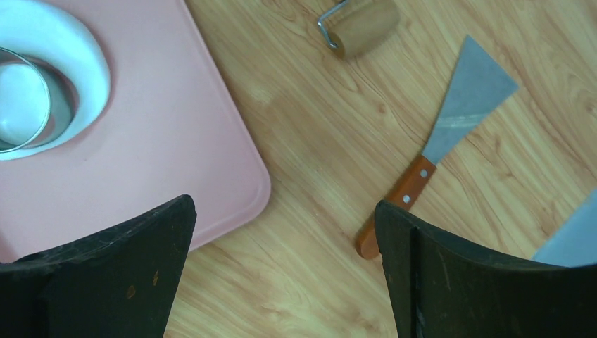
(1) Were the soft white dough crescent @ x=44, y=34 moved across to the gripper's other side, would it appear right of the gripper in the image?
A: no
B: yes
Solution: B
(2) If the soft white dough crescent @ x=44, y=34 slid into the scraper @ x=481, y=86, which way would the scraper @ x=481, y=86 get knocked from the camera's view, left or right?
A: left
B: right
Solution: B
